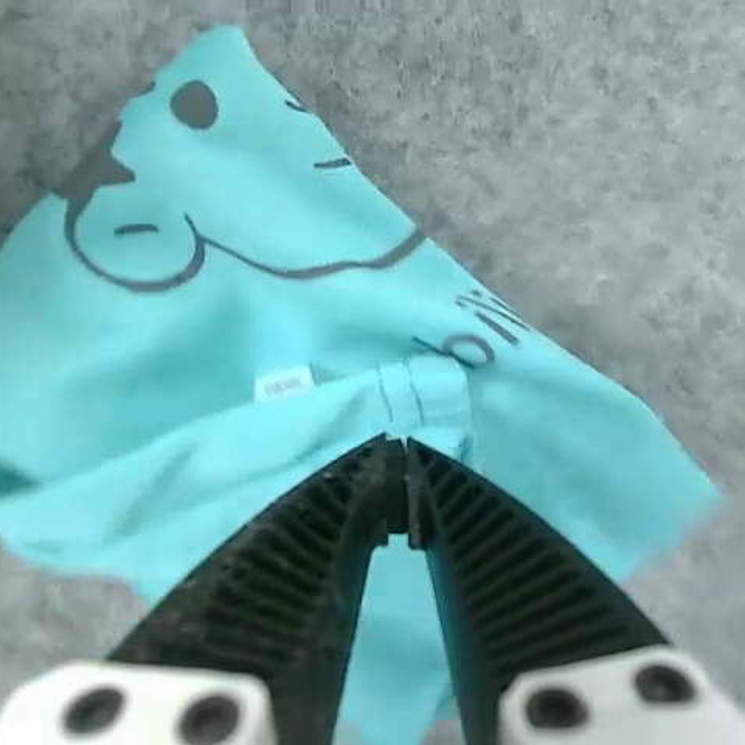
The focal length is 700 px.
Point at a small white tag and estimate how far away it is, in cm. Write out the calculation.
Position in the image: (294, 381)
Edge pixels: (254, 392), (313, 375)
Size in pixels = √((313 − 254)² + (392 − 375)²) = 61 px
True size ≈ 1.4 cm
Distance from the camera = focal length × true size / size in pixels = 700 × 1.4 / 61 = 16.1 cm
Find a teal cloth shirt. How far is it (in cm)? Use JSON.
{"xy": [218, 311], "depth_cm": 15.9}
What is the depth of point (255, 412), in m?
0.16
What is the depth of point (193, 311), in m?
0.16
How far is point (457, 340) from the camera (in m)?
0.16
